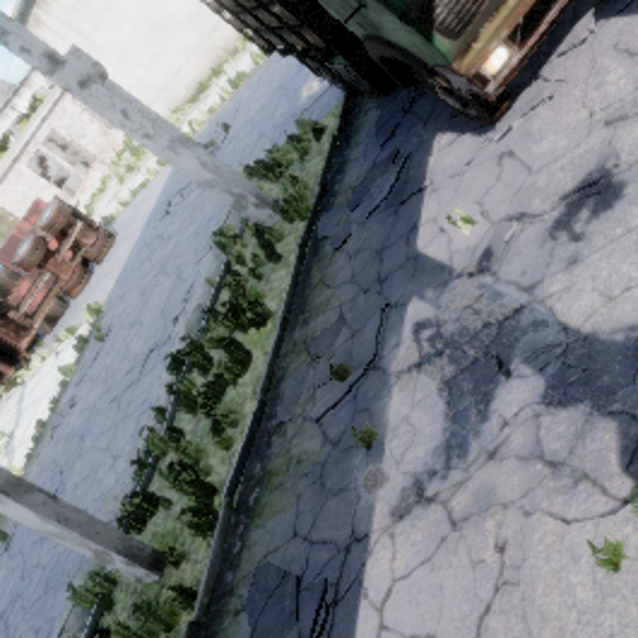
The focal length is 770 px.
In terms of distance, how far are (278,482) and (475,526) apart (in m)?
3.32

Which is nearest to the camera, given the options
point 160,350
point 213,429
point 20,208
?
point 213,429

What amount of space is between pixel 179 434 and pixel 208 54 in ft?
77.3

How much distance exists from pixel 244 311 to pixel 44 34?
25688 mm

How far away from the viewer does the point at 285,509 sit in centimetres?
883

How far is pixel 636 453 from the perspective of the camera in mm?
5650

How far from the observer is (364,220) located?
1142cm

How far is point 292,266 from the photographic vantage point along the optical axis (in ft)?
41.7

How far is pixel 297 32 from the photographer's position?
10.9 m

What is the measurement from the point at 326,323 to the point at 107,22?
25.6m

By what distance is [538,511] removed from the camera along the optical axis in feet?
19.8

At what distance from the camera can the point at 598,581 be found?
5303mm

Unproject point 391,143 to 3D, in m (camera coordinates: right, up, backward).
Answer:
(1.09, 2.84, -12.24)

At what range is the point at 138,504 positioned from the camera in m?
12.0

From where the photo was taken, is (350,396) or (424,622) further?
(350,396)

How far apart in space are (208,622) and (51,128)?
4056 cm

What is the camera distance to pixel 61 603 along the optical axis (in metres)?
12.7

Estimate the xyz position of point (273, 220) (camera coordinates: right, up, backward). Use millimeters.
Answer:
(-950, 1954, -14707)

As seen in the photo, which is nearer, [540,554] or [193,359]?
[540,554]

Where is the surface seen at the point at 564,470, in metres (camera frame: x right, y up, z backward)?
(1.78, -1.09, -6.06)

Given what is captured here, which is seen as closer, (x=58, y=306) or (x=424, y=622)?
(x=424, y=622)

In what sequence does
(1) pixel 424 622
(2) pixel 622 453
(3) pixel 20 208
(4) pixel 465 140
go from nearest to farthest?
1. (2) pixel 622 453
2. (1) pixel 424 622
3. (4) pixel 465 140
4. (3) pixel 20 208

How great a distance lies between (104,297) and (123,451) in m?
11.1
